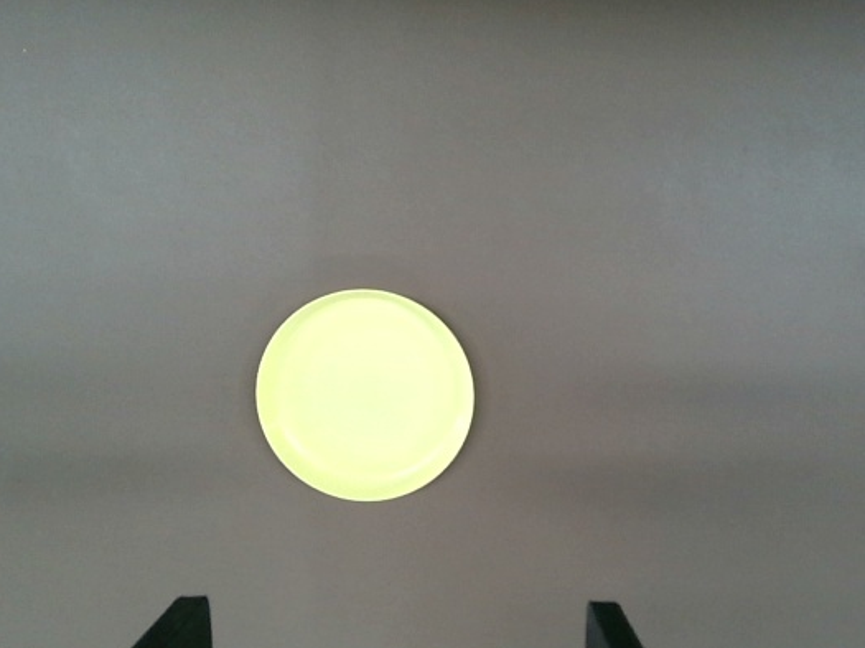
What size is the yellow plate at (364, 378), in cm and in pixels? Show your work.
Actual size ≈ 18.7 cm
Edges: (256, 395), (473, 395)
Apparent size = 473 - 256 = 217 px
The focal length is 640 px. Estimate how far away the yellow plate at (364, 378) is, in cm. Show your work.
Distance = focal length * actual size / apparent size = 640 * 18.7 / 217 = 55.2 cm
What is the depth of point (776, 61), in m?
0.510
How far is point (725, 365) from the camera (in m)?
0.558
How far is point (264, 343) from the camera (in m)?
0.551
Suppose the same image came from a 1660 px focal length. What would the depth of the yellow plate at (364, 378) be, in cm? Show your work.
Distance = focal length * actual size / apparent size = 1660 * 18.7 / 217 = 143.1 cm
